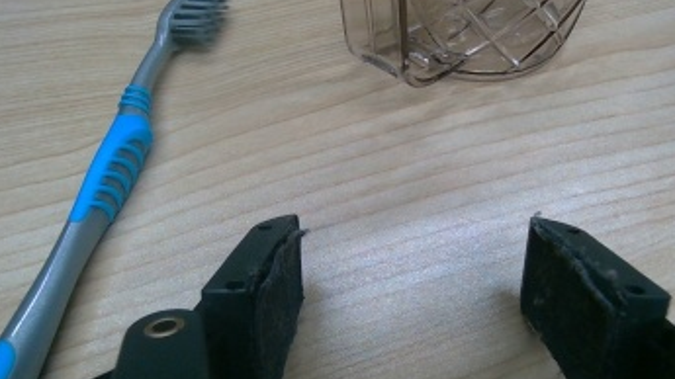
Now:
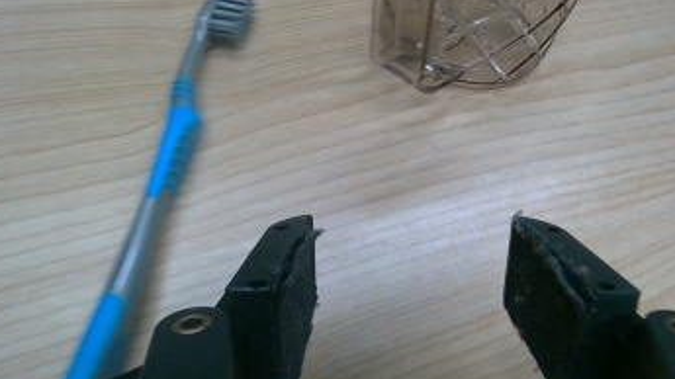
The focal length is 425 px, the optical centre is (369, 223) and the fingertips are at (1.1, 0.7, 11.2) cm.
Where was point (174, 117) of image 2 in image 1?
[114, 129]
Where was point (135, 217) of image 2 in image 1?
[54, 248]
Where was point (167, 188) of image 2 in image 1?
[95, 211]
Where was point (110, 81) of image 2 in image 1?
[66, 93]
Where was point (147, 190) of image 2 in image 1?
[70, 214]
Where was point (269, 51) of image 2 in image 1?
[243, 53]
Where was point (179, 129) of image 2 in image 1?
[117, 142]
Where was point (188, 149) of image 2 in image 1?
[127, 164]
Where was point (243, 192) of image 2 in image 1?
[196, 213]
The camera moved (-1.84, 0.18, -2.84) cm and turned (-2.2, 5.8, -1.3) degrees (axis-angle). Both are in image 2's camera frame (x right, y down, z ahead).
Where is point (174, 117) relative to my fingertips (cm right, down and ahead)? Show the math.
Same point in image 1: (114, 129)
Lens distortion: small
Without the rotation = (114, 129) rotated by (2.2, -5.8, 1.3) degrees = (51, 98)
Parallax in x = 51 − 174 = -123 px
Pixels from centre = 51 − 369 = -318 px
Depth = (focal length × move right − pixels from centre × move ahead) ÷ parallax = (425 × (-1.84) − (-318) × (-2.84)) ÷ (-123) = (-782 − 903.12) ÷ (-123) = -1685.12 ÷ (-123) = 13.7 cm
Right of the camera = (x − centre x) × depth ÷ focal length = (174 − 369) × 13.7 ÷ 425 = -6.3 cm
Down from the camera = (y − centre y) × depth ÷ focal length = (117 − 223) × 13.7 ÷ 425 = -3.4 cm
From the fingertips = (right, down, depth) − fingertips = (-6.3, -3.4, 13.7) − (1.1, 0.7, 11.2) = (-7.4, -4.1, 2.5) cm
Is that point where the fingertips would close? no
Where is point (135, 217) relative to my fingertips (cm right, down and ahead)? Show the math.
Same point in image 1: (54, 248)
Lens distortion: small
Without the rotation = (54, 248) rotated by (2.2, -5.8, 1.3) degrees = (-18, 225)
Parallax in x = -18 − 135 = -153 px
Pixels from centre = -18 − 369 = -387 px
Depth = (focal length × move right − pixels from centre × move ahead) ÷ parallax = (425 × (-1.84) − (-387) × (-2.84)) ÷ (-153) = (-782 − 1099.08) ÷ (-153) = -1881.08 ÷ (-153) = 12.3 cm
Right of the camera = (x − centre x) × depth ÷ focal length = (135 − 369) × 12.3 ÷ 425 = -6.8 cm
Down from the camera = (y − centre y) × depth ÷ focal length = (217 − 223) × 12.3 ÷ 425 = -0.2 cm
From the fingertips = (right, down, depth) − fingertips = (-6.8, -0.2, 12.3) − (1.1, 0.7, 11.2) = (-7.9, -0.9, 1.1) cm
Is that point where the fingertips would close? no
